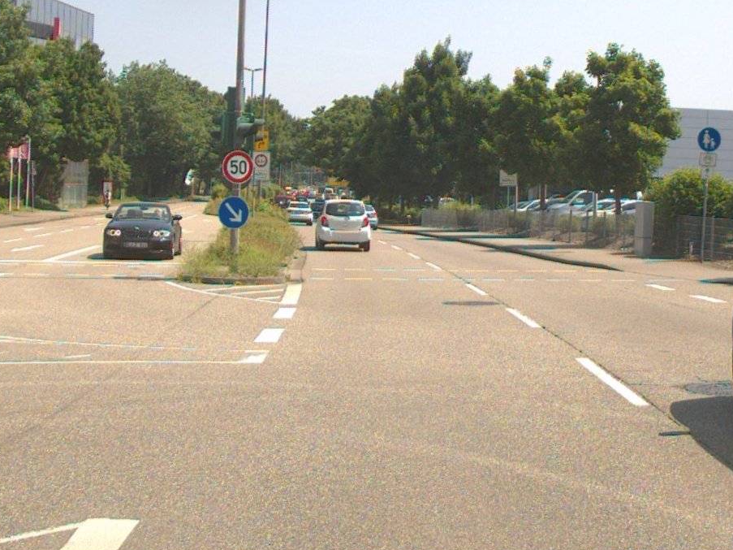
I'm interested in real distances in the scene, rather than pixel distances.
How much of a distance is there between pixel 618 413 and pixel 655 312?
27.8 ft

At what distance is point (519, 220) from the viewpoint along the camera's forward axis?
197 feet

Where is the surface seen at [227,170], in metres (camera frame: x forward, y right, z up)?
(24.84, -2.63, 1.89)

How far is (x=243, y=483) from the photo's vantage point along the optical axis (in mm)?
7066

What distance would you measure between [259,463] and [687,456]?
253 cm

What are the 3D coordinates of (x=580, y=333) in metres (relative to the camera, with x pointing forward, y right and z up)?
(14.82, 2.43, -0.63)

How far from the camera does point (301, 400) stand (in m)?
9.94

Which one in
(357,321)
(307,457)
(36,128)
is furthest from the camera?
(36,128)

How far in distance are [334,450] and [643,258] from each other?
86.7 ft

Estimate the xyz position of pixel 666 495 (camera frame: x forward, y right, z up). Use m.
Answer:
(6.85, 1.56, -1.10)

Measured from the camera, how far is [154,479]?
24.0 ft

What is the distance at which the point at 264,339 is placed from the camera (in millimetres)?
14297

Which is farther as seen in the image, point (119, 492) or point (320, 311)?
point (320, 311)

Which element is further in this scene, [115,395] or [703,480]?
[115,395]

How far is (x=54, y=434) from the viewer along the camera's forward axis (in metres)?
8.59

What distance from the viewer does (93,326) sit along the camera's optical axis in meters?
15.7

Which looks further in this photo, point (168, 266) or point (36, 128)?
point (36, 128)

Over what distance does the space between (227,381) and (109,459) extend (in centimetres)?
326

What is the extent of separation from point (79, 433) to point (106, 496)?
1.84m

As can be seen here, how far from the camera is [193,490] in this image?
275 inches

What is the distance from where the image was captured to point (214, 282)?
78.8 feet

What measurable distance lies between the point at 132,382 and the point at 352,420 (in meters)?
2.65

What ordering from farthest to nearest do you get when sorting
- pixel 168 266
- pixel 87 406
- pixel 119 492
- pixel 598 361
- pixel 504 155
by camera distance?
pixel 504 155 → pixel 168 266 → pixel 598 361 → pixel 87 406 → pixel 119 492
